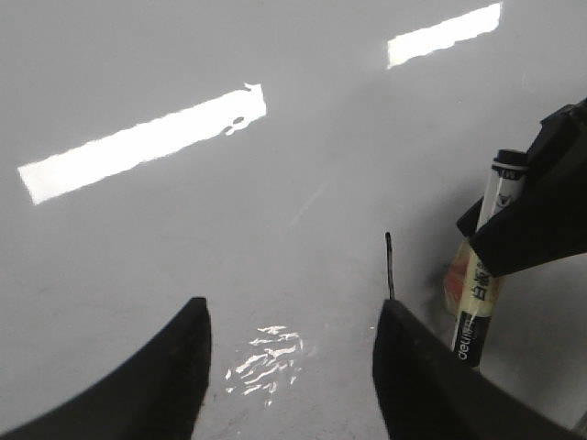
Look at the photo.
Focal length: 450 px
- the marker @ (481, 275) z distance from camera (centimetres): 22
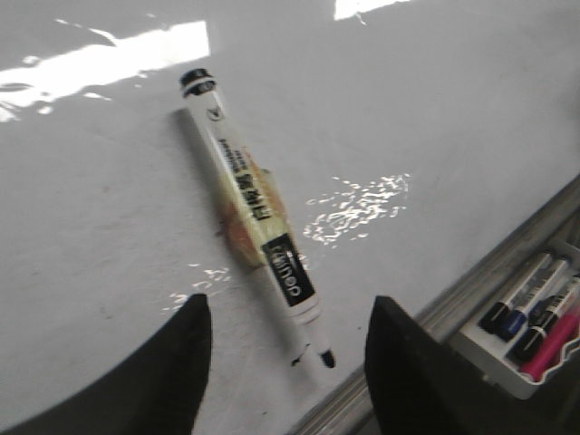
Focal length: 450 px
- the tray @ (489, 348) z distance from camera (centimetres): 41
